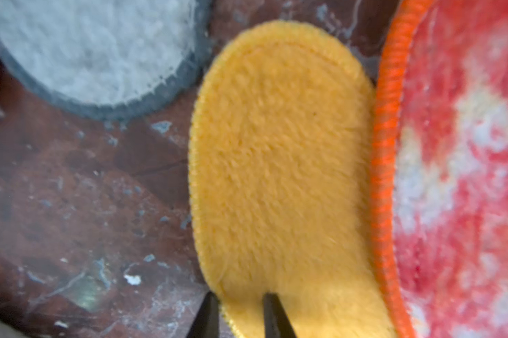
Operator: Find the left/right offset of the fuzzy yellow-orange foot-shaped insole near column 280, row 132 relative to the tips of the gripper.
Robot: 1.1 cm to the right
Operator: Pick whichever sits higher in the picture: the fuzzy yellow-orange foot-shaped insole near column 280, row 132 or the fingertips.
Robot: the fuzzy yellow-orange foot-shaped insole near column 280, row 132
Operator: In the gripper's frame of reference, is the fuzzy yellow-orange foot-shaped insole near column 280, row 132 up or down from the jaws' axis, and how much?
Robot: 6.6 cm up
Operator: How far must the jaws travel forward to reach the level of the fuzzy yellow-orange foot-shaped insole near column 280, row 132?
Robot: 0.6 cm
